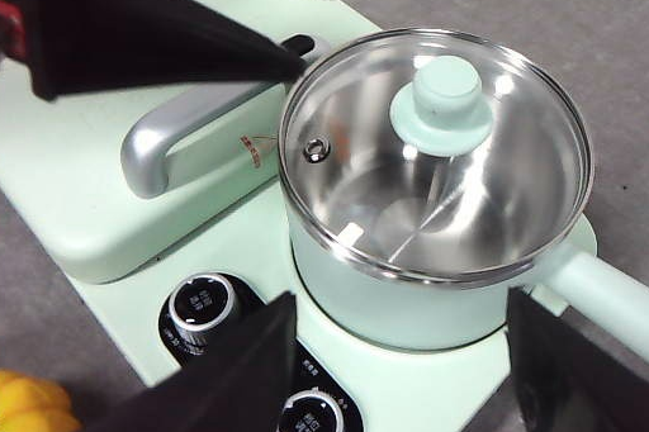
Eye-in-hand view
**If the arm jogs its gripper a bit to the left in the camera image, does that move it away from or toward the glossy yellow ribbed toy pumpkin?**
toward

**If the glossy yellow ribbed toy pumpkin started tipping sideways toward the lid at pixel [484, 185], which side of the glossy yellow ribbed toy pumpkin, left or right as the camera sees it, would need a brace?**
right

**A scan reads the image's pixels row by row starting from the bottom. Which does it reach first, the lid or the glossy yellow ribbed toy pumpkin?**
the glossy yellow ribbed toy pumpkin

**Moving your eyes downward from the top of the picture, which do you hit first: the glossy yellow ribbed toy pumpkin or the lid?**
the lid

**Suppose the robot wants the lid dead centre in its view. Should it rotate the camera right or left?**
right

